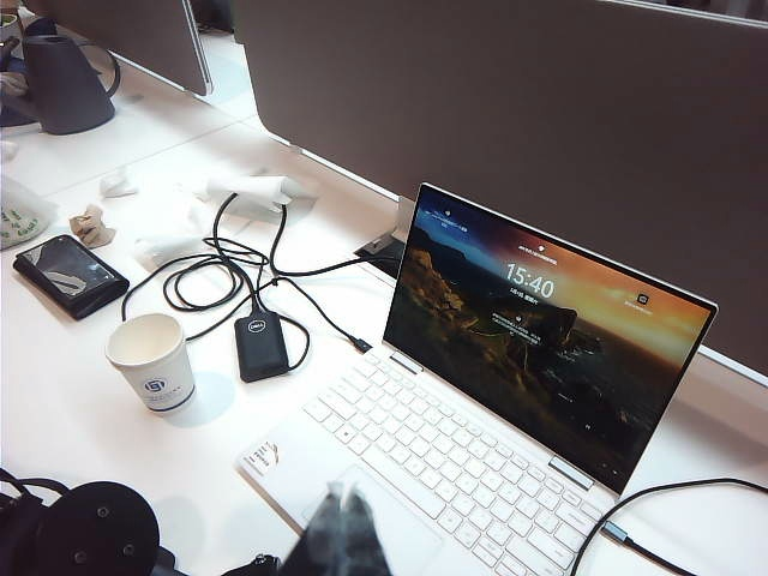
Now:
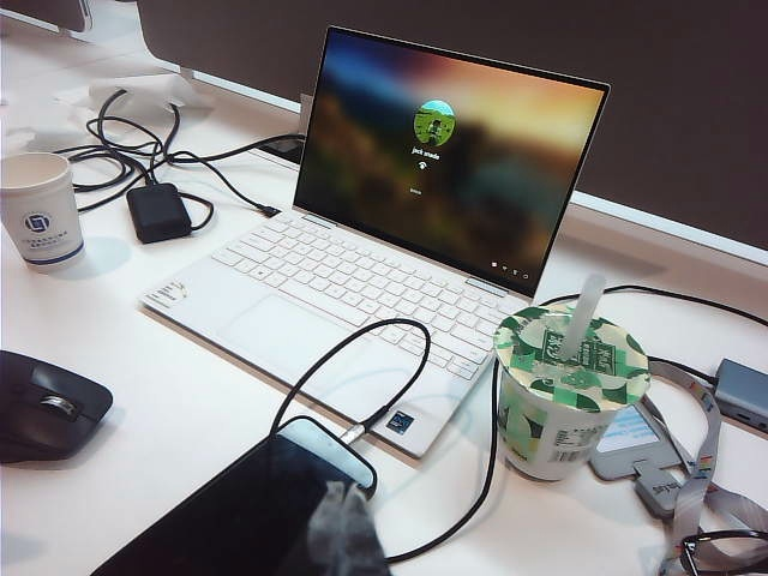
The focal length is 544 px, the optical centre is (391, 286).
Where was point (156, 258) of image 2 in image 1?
[256, 401]
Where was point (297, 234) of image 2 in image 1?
[383, 381]
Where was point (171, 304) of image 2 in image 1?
[264, 470]
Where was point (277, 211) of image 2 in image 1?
[368, 347]
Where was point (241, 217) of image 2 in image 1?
[335, 350]
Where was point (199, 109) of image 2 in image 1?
[305, 200]
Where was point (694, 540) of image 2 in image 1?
out of view
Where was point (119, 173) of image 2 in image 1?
[230, 288]
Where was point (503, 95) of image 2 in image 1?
[598, 288]
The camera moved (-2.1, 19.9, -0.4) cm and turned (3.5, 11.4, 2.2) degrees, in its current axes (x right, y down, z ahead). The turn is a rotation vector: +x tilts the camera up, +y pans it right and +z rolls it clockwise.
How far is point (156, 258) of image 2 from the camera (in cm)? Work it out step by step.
Same point in image 1: (256, 401)
Lens distortion: small
Corrected for the turn = (256, 401) rotated by (-3.5, -11.4, -2.2) degrees = (136, 454)
Shift in y = 454 − 258 = 196 px
Pixels from centre = 454 − 286 = 168 px
Depth = (focal length × move down − pixels from centre × move ahead) ÷ shift = (544 × 19.9 − 168 × (-0.4)) ÷ 196 = (10825.6 − (-67.2)) ÷ 196 = 10892.8 ÷ 196 = 55.6 cm
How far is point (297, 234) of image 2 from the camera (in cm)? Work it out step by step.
Same point in image 1: (383, 381)
Lens distortion: small
Corrected for the turn = (383, 381) rotated by (-3.5, -11.4, -2.2) degrees = (277, 421)
Shift in y = 421 − 234 = 187 px
Pixels from centre = 421 − 286 = 135 px
Depth = (focal length × move down − pixels from centre × move ahead) ÷ shift = (544 × 19.9 − 135 × (-0.4)) ÷ 187 = (10825.6 − (-54)) ÷ 187 = 10879.6 ÷ 187 = 58.2 cm
